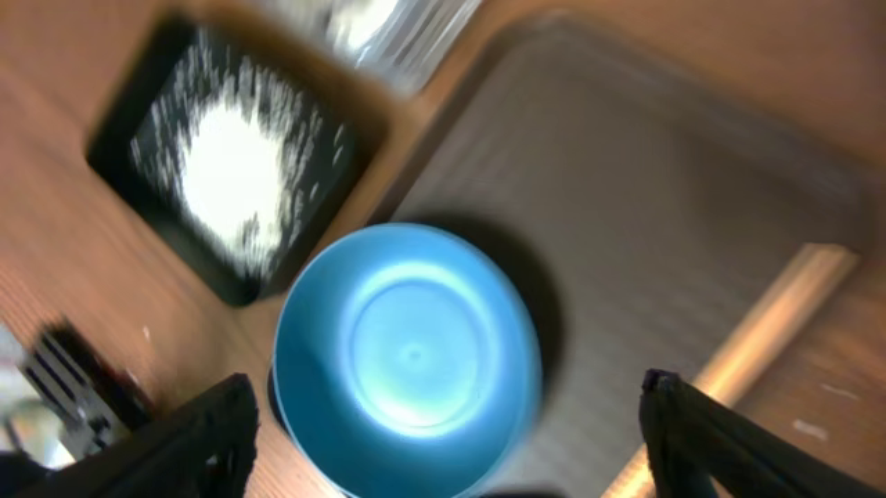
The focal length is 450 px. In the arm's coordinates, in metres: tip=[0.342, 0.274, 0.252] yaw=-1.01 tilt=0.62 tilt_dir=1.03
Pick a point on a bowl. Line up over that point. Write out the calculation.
Bowl: pixel (407, 364)
Where the gripper would land: (545, 331)
Gap right in the image ~ -0.110 m
Gap up in the image ~ -0.031 m
Image right, in the arm's axes = (cos(yaw), sin(yaw)) = (cos(-1.01), sin(-1.01)) = (0.532, -0.847)
Image up, in the arm's axes = (-sin(yaw), cos(yaw)) = (0.847, 0.532)
Move = gap right * image right + gap up * image up = -0.110 * (0.532, -0.847) + (-0.031) * (0.847, 0.532) = (-0.085, 0.077) m
Target = tip + move = (0.342, 0.274) + (-0.085, 0.077) = (0.257, 0.351) m
Length of the move = sqrt((-0.085)**2 + 0.077**2) = 0.115 m
Lined up to begin with (within 0.02 m)? 0.115 >= 0.02, so no
